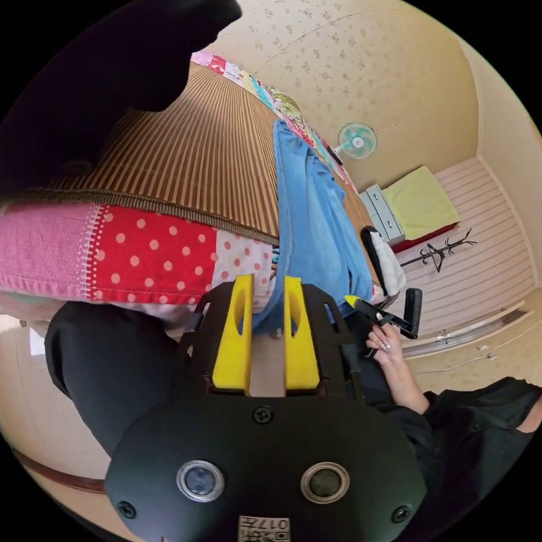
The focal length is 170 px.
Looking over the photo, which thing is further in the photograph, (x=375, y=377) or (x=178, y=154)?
(x=375, y=377)

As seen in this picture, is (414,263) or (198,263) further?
(414,263)

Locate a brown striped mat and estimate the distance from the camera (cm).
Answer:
(189, 157), 22.0 cm

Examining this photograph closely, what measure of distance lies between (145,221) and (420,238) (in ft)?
10.736

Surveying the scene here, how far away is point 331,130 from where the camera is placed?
1.667 meters

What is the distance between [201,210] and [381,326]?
48.3cm

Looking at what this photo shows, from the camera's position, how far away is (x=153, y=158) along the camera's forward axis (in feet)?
0.570

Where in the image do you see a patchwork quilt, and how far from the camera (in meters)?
(146, 256), 0.150 meters

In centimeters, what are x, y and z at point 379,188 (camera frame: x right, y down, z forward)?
(182.0, -140.5, 240.4)

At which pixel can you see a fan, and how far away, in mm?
(356, 141), 1507 mm

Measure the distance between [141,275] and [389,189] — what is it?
3425 mm

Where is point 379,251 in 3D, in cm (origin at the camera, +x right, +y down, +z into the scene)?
(67.7, -12.9, 95.5)

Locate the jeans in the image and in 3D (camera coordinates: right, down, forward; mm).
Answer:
[318, 225], at (129, -125, 455)

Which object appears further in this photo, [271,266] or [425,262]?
[425,262]

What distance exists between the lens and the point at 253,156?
1.207 ft

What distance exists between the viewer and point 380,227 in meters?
2.356

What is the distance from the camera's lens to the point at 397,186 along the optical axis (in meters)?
2.307

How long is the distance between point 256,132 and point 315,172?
331 millimetres

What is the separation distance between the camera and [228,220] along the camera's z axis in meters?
0.225

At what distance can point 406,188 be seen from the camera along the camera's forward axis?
220.3cm

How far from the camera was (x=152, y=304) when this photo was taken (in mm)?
169

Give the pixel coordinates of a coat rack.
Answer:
[437,252]
